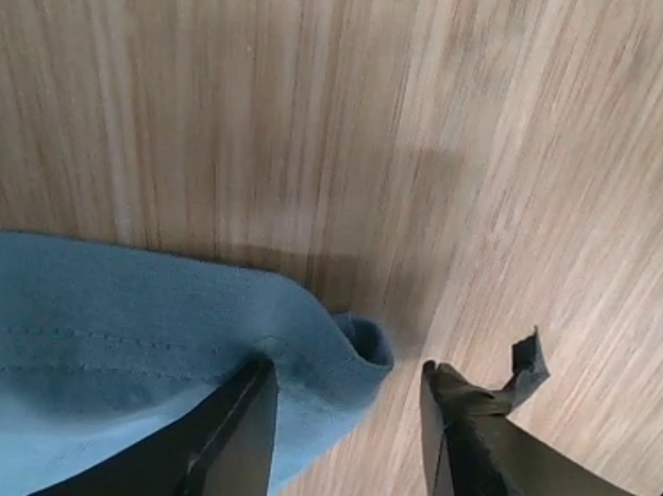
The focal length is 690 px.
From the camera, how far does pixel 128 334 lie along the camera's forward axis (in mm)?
126

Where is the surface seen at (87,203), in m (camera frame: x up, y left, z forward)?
(0.007, 0.040, 0.116)

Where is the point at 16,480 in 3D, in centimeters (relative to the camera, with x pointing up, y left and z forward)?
(-5.4, 7.3, 15.9)

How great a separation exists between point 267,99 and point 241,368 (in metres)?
0.056

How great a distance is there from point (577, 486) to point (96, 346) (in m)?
0.086

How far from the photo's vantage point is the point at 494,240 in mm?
135

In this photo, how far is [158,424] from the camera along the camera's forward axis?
5.66 inches

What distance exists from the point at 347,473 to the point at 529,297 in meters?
0.078

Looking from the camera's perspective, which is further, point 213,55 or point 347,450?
point 347,450

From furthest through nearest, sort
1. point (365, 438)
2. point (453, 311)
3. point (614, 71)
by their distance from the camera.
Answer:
point (365, 438), point (453, 311), point (614, 71)

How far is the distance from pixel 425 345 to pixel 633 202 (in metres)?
0.053

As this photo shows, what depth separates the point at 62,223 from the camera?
11.8 cm

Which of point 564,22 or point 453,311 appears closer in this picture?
point 564,22

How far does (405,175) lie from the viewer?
4.75 inches

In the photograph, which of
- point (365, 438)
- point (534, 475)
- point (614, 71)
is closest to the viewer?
point (534, 475)

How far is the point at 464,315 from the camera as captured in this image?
14.9cm

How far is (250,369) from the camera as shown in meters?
0.135

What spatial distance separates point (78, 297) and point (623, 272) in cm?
11.0

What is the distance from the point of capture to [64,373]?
12.7 centimetres

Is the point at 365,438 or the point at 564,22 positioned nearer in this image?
the point at 564,22

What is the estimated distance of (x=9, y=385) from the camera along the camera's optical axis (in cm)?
12.6

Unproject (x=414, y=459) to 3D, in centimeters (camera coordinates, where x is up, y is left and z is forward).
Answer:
(-6.0, -2.3, 19.0)

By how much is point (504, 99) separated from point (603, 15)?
0.019 metres
